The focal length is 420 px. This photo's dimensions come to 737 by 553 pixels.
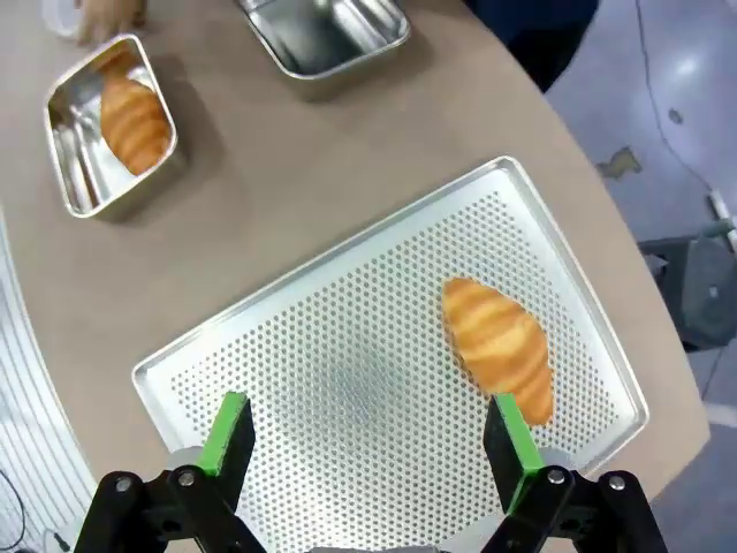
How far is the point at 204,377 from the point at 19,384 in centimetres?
42.2

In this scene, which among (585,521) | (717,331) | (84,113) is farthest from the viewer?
(717,331)

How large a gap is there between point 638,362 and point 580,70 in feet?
4.874

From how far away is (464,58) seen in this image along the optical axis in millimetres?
385

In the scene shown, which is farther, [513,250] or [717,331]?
[717,331]

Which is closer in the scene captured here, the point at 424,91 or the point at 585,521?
the point at 585,521

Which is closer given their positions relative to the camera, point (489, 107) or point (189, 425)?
point (189, 425)

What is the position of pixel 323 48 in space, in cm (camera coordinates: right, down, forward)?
(-4.8, -24.4, 38.4)

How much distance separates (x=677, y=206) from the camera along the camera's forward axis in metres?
1.309

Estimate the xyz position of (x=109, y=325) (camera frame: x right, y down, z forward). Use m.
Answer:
(-0.251, 0.040, 0.350)

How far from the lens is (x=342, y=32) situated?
0.386 m

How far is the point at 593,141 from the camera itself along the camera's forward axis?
1.331 meters

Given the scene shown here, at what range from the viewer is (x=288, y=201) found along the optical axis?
0.365 metres

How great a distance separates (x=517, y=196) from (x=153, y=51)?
0.430 m

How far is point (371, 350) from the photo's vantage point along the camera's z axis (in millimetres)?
350

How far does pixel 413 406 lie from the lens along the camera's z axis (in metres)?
0.345

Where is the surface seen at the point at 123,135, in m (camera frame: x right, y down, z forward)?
(-0.231, -0.140, 0.329)

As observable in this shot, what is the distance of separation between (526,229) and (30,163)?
0.561 meters

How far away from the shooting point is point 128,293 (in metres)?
0.353

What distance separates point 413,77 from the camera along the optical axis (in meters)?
0.381

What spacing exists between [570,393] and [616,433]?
74mm

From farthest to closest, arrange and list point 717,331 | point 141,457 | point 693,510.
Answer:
point 693,510
point 717,331
point 141,457

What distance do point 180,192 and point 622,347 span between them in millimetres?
454
